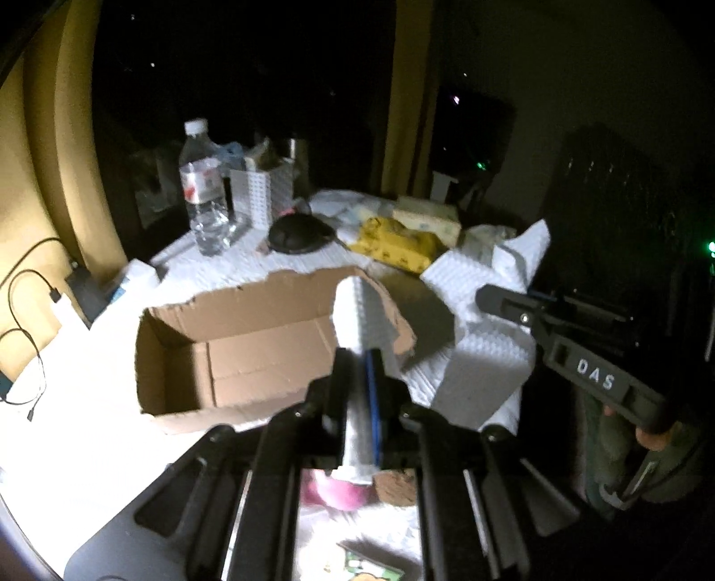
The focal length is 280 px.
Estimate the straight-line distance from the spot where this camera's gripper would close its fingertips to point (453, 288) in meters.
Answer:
0.086

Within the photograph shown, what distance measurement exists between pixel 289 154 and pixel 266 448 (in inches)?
22.09

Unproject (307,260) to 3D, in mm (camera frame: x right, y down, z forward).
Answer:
(-76, -43, 429)

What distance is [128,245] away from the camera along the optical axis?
352 millimetres

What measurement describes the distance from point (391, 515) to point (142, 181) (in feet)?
2.458

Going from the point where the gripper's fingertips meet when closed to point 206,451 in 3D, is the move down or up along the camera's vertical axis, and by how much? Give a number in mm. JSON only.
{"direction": "down", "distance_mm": 17}

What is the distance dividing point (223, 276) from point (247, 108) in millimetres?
385

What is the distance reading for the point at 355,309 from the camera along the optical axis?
0.146 meters

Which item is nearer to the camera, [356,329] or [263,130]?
[356,329]

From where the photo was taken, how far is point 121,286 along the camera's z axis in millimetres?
295

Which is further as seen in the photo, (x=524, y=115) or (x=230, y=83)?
(x=524, y=115)

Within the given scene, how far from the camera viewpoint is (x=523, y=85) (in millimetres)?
1218

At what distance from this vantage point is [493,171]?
1.669 metres

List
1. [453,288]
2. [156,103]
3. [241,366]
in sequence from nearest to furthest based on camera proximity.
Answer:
1. [453,288]
2. [241,366]
3. [156,103]

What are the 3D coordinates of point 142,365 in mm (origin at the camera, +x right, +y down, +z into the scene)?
(-200, 73, 192)

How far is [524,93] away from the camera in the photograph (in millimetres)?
1255

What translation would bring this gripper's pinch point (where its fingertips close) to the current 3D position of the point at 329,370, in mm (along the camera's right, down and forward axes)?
(-28, 54, 155)

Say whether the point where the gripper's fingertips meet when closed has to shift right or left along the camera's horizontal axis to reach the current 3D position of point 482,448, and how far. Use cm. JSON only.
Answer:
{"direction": "right", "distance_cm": 4.1}

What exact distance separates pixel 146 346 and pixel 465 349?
283 millimetres

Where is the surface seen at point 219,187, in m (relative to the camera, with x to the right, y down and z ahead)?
(-0.203, -0.151, 0.353)

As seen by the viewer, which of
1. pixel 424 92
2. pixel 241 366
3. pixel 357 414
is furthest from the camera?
pixel 424 92

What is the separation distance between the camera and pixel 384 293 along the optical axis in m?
0.291

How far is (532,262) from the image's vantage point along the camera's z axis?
0.143 metres

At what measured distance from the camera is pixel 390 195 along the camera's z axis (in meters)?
0.883

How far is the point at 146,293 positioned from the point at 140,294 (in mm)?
11

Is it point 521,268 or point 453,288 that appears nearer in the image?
point 521,268

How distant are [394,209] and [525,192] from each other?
1.850m
